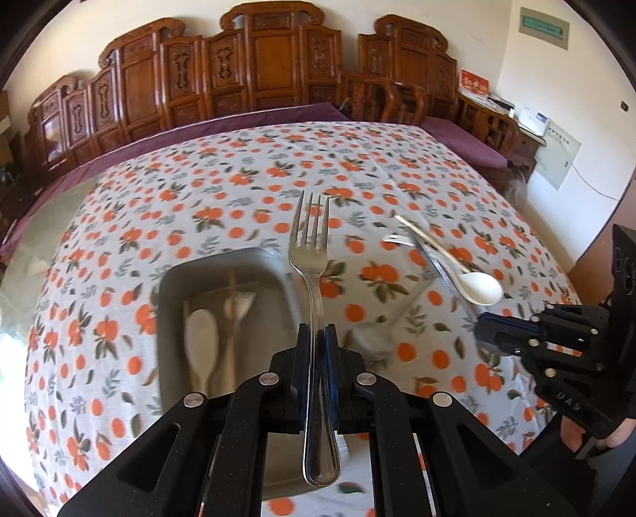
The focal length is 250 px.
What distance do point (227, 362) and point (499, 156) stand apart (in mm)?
1370

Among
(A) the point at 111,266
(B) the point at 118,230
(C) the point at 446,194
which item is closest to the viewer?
(A) the point at 111,266

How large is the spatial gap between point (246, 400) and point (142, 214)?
41.3cm

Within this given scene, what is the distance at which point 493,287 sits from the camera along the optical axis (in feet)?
0.825

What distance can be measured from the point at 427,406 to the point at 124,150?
1.396 meters

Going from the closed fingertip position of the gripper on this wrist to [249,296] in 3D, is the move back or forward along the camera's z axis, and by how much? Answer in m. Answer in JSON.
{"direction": "forward", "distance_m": 0.103}

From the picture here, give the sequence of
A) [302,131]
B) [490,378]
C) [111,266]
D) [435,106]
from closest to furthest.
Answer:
1. [490,378]
2. [111,266]
3. [302,131]
4. [435,106]

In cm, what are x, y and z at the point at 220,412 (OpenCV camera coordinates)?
(-3.3, 4.8, 6.7)

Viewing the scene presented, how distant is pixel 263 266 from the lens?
243 mm

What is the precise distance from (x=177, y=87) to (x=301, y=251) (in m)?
1.304

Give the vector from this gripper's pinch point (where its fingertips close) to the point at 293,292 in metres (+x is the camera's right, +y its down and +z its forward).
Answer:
(-0.024, -0.013, 0.120)

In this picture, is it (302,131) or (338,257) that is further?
(302,131)

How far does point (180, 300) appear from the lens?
229mm

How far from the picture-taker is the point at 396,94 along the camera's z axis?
0.630 metres

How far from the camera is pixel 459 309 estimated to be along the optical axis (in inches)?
10.14

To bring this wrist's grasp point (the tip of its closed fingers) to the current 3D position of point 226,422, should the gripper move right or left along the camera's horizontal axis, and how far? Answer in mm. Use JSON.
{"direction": "left", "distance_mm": 26}

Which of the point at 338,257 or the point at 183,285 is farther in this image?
the point at 338,257

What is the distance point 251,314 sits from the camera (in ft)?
0.794

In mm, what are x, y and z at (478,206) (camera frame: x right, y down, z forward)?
(322, -129, 400)

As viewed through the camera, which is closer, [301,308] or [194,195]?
[301,308]

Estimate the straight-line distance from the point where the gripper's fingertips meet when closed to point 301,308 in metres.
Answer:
0.113

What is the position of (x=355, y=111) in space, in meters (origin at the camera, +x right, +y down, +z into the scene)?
(0.168, -0.708, 0.913)

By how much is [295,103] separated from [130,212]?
1.049 meters

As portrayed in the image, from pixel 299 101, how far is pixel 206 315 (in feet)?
4.033

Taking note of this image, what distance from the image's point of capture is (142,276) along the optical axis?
262 millimetres

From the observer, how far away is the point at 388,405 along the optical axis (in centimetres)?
6.5

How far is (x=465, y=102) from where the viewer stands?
3.460ft
